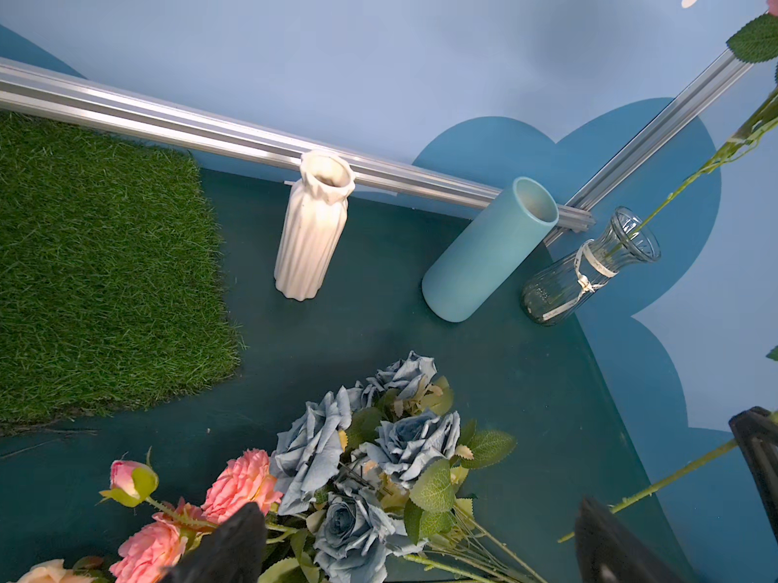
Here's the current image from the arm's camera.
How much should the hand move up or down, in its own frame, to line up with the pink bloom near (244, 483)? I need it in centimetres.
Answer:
down 14.4 cm
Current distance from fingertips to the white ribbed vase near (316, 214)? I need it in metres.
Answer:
~0.269 m
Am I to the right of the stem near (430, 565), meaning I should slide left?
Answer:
no
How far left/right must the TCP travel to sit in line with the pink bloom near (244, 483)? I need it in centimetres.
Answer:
left 14.1 cm
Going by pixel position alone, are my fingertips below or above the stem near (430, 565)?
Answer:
above
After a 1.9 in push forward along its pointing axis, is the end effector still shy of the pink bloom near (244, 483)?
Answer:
yes
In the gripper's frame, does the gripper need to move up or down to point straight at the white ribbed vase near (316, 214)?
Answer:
up
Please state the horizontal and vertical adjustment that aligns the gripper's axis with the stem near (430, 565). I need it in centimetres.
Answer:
right 1.3 cm, down 29.4 cm
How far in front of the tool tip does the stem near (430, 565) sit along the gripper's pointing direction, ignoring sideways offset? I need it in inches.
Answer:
~5.5 in
